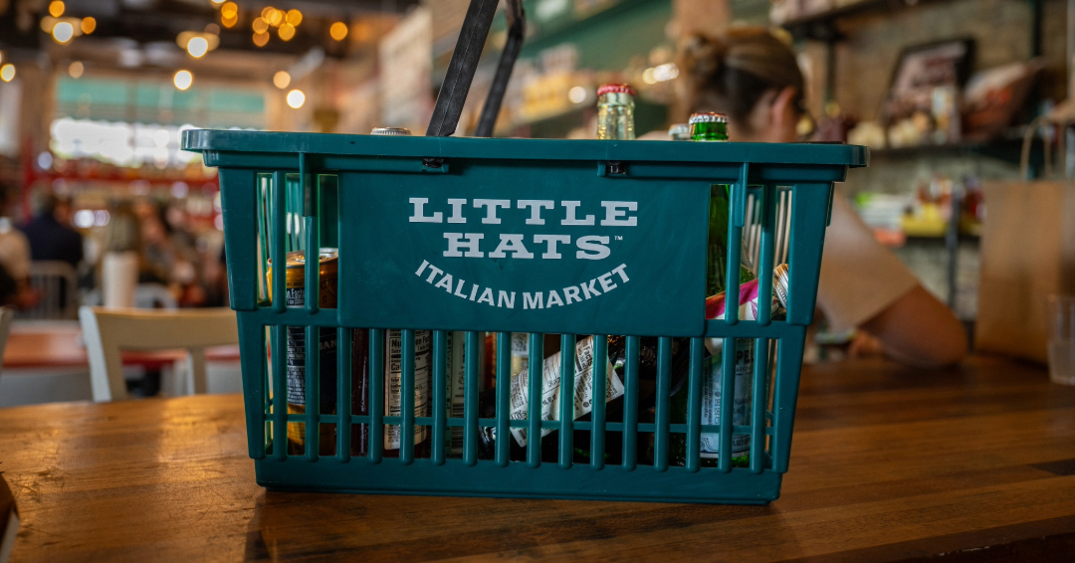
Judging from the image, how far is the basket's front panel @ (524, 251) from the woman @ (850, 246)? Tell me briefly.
Looks like 79.8 centimetres.
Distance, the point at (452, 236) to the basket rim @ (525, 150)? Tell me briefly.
Somewhere around 7.3 centimetres.
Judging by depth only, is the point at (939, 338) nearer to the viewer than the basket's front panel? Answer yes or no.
no
